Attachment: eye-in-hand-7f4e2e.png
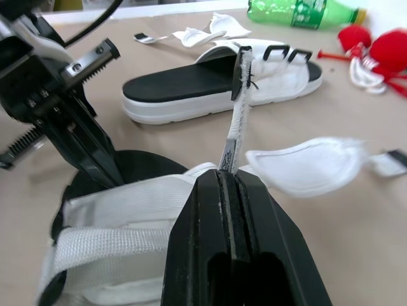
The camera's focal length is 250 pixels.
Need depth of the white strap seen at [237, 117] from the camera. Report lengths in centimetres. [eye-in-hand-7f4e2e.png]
10.1 centimetres

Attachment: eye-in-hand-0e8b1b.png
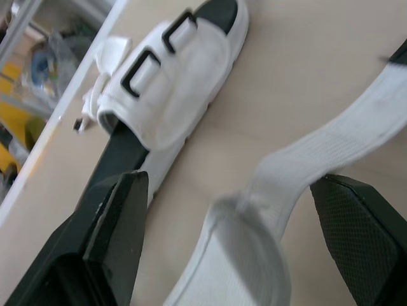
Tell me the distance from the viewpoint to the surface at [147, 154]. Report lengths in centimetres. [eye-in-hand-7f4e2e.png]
21.1 centimetres

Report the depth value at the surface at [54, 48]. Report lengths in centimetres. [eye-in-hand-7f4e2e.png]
17.0 centimetres

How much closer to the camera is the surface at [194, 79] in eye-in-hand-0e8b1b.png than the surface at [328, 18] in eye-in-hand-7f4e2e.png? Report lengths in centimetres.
36.8 centimetres

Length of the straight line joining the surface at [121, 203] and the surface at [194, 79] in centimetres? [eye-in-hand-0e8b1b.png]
14.8 centimetres

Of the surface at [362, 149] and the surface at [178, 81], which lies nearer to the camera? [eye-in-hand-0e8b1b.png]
the surface at [362, 149]

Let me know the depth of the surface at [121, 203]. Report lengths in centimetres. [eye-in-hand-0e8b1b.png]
6.9 centimetres

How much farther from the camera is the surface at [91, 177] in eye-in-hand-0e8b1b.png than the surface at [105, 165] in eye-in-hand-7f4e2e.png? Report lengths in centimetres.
7.8 centimetres

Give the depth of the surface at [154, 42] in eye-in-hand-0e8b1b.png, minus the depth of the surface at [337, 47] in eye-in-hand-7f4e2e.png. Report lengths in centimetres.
-30.3 centimetres

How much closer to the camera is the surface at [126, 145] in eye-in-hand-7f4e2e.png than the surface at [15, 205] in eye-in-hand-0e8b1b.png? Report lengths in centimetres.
27.8 centimetres

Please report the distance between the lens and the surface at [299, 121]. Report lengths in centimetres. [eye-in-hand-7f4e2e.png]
29.6 centimetres

